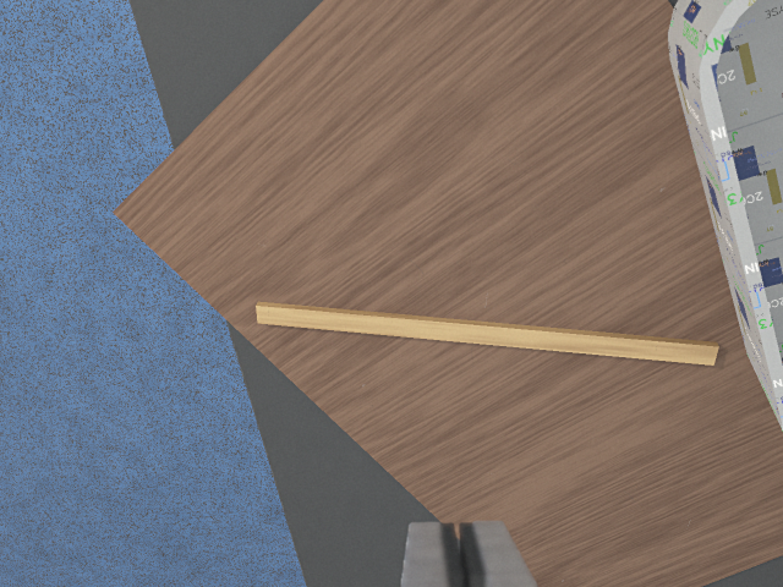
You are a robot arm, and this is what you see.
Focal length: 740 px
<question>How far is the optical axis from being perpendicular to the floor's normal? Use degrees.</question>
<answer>59 deg</answer>
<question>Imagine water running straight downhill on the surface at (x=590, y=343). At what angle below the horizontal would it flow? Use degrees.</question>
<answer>0 deg</answer>
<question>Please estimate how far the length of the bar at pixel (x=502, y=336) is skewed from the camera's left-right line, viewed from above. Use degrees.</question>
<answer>1 deg</answer>
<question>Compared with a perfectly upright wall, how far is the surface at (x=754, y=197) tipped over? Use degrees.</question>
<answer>90 deg</answer>
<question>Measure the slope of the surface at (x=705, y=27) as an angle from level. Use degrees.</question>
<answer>90 deg</answer>
